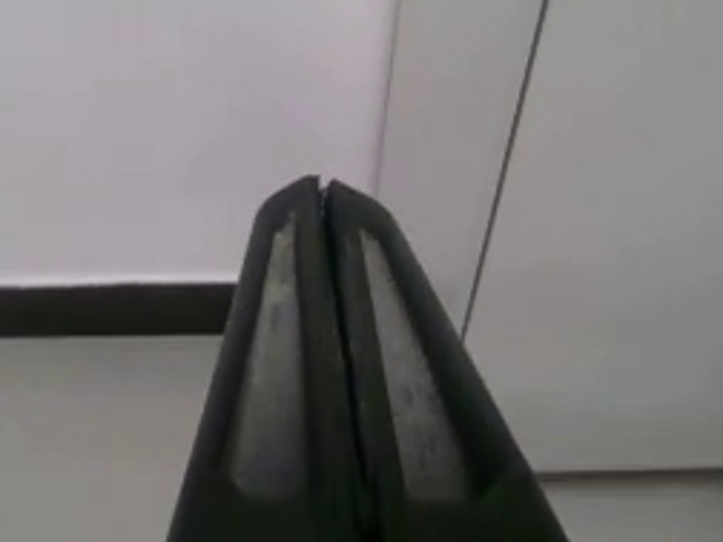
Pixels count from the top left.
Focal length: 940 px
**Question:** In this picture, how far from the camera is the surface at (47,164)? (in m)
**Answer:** The depth is 0.840 meters.

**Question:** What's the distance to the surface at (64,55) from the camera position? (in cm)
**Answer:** 77.1 centimeters.

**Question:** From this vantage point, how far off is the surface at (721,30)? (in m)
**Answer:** 0.515 meters, roughly.

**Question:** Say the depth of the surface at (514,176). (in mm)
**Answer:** That's 557 millimeters.

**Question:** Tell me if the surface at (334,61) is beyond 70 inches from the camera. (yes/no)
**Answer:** no

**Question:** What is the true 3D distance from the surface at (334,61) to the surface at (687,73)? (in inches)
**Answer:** ~14.1 inches

